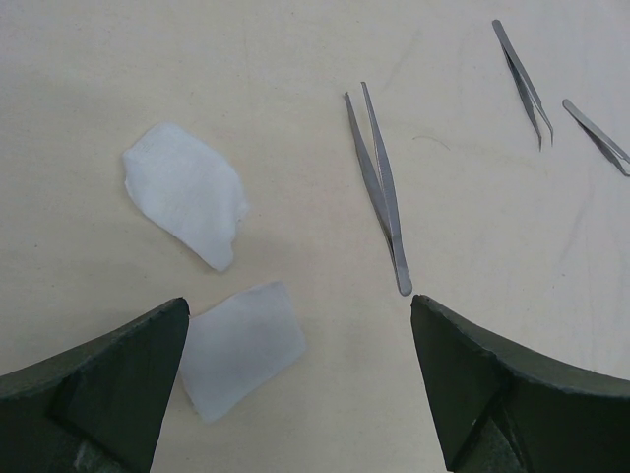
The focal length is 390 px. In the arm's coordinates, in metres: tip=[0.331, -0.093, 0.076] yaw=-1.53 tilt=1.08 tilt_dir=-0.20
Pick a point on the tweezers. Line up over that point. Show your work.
Tweezers: pixel (381, 191)
Going straight down, the gripper lands at: (259, 305)
Offset right in the picture ≈ 0.077 m
Offset up in the picture ≈ 0.072 m
Picture right, in the arm's axes = (cos(yaw), sin(yaw)) = (cos(-1.53), sin(-1.53)) = (0.041, -0.999)
Picture up, in the arm's axes = (-sin(yaw), cos(yaw)) = (0.999, 0.041)
Move = offset right × picture right + offset up × picture up = 0.077 × (0.041, -0.999) + 0.072 × (0.999, 0.041) = (0.075, -0.074) m
New position = tip + move = (0.331, -0.093) + (0.075, -0.074) = (0.406, -0.167) m
Distance to move = √(0.075² + (-0.074)²) = 0.105 m
Lined up already (within 0.02 m)? 0.105 ≥ 0.02, so no
